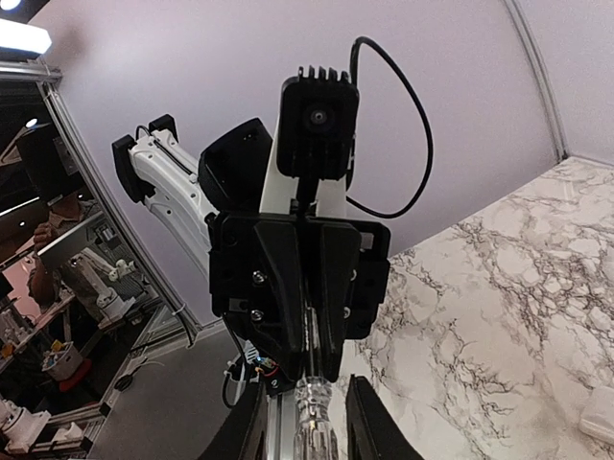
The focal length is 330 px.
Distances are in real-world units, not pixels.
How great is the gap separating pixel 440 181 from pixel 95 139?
771mm

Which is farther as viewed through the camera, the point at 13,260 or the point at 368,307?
the point at 13,260

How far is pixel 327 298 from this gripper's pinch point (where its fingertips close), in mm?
40

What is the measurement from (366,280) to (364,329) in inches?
1.14

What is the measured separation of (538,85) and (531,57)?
7.1 cm

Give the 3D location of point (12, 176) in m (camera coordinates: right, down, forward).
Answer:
(-3.627, -0.646, 3.055)

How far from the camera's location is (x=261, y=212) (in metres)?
0.19

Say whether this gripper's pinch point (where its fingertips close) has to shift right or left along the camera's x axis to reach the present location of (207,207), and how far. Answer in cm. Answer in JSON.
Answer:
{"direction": "left", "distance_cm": 9.6}

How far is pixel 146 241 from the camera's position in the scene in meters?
0.70

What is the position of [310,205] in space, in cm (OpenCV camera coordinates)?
(0.6, -1.2, 18.4)

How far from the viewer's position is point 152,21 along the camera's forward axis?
548 millimetres

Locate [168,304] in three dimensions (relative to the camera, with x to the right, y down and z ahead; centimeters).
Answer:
(-31.4, 18.3, 73.6)

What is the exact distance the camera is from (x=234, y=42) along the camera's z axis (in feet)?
1.89

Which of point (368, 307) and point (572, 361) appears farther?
point (572, 361)

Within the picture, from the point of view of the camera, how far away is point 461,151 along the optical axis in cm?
65.7

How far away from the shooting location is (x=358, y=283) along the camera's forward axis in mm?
186

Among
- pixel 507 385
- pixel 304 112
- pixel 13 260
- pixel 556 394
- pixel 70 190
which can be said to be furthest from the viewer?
pixel 13 260

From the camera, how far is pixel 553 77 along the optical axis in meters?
0.55

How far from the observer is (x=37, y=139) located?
2.165 feet

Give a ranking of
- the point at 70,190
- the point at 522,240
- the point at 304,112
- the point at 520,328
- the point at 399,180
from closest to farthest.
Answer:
1. the point at 304,112
2. the point at 520,328
3. the point at 522,240
4. the point at 399,180
5. the point at 70,190

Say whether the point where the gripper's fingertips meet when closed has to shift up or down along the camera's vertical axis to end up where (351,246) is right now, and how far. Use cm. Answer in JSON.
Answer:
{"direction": "up", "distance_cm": 4.2}

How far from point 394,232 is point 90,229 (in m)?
0.86

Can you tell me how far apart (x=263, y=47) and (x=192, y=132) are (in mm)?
223

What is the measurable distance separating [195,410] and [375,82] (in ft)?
2.29

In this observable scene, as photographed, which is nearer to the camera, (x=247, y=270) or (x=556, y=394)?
(x=247, y=270)

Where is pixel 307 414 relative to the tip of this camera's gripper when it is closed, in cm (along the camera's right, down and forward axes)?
(0.0, 0.6, -0.3)

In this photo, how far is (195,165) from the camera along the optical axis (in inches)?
14.59
